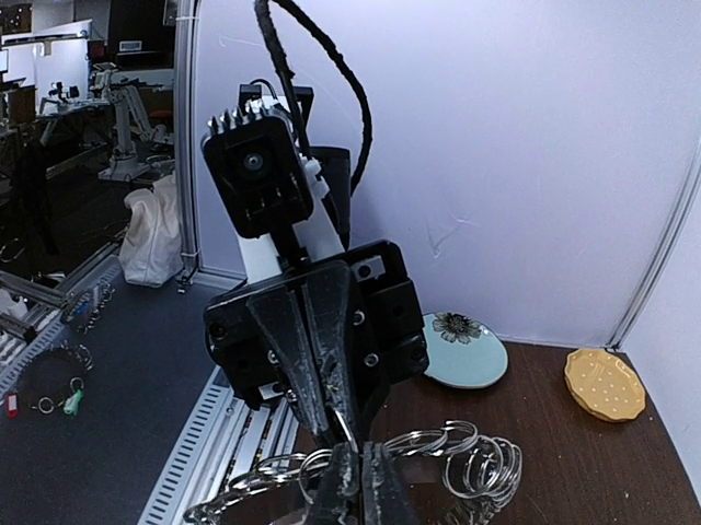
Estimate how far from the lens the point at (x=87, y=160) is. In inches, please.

128.8

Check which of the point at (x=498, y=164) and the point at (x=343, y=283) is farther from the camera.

point at (x=498, y=164)

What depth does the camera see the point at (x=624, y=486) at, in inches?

16.0

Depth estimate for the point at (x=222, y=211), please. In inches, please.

27.9

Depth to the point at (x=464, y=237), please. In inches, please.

27.0

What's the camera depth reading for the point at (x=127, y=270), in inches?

25.9

